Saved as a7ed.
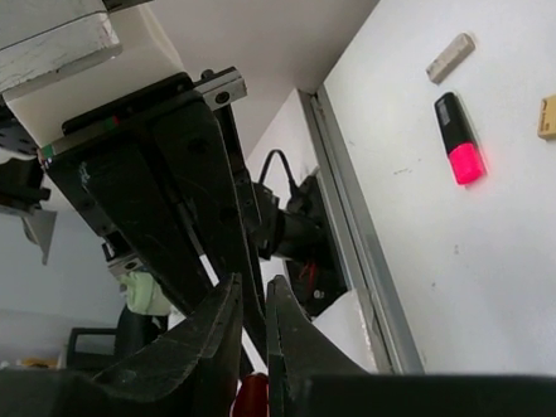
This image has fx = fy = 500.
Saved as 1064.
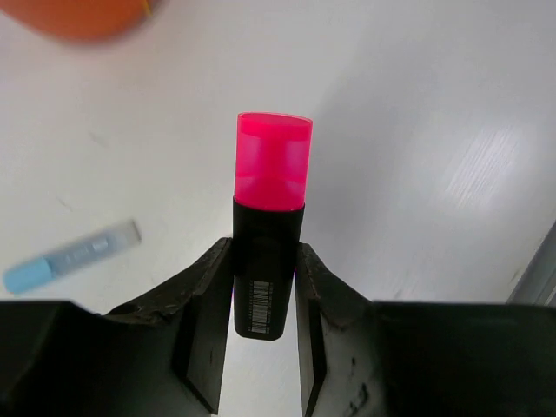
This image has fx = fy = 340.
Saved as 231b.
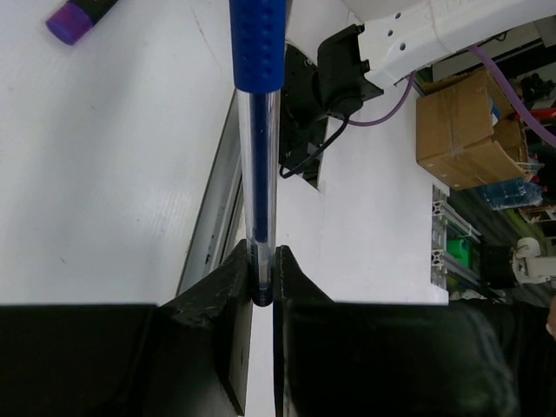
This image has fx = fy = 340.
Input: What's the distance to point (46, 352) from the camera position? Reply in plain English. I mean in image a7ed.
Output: Relative to the camera, point (46, 352) sits at a depth of 2.789 m.
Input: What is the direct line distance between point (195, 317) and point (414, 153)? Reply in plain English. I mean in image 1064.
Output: As the crow flies, point (195, 317) to point (414, 153) is 0.269 m.
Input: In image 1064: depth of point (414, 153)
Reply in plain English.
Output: Point (414, 153) is at a depth of 0.296 m.
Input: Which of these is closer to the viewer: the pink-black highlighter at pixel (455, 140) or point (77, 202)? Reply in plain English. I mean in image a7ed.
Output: Of the pink-black highlighter at pixel (455, 140) and point (77, 202), the one in front from the camera's view is point (77, 202).
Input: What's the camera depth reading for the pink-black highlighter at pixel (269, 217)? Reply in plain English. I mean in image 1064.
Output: The depth of the pink-black highlighter at pixel (269, 217) is 0.126 m.
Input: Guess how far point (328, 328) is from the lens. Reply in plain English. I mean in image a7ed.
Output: The distance between the lens and point (328, 328) is 0.583 m.
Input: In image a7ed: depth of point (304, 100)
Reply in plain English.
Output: The scene depth at point (304, 100) is 0.808 m.
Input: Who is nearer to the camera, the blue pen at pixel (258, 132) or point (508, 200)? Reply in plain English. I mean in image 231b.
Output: The blue pen at pixel (258, 132) and point (508, 200) differ in depth, and the closer of them is the blue pen at pixel (258, 132).
